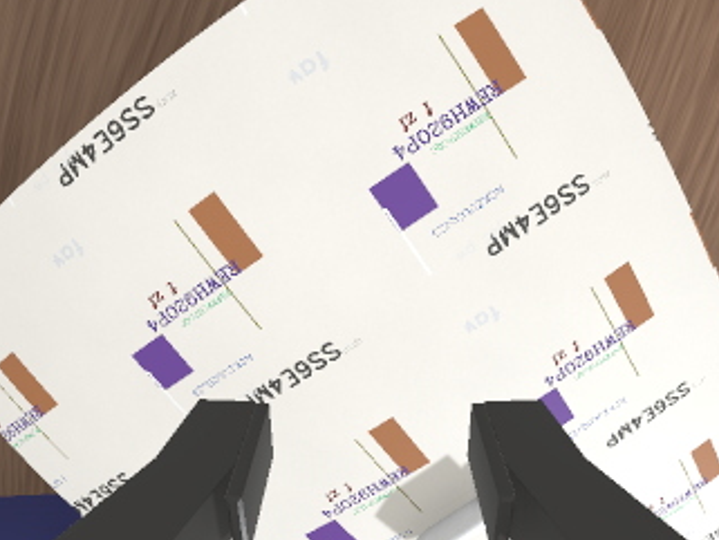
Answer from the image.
- line length the book at <375, 283> to the plug at <449, 532>: 0.063 metres.
- the book at <375, 283> depth from viewpoint: 0.122 metres.
- the plug at <449, 532> depth estimate: 0.136 metres.
- direct distance point <442, 144>–point <101, 182>: 0.066 metres.
- lens-to-point <717, 390> distance: 0.137 metres.
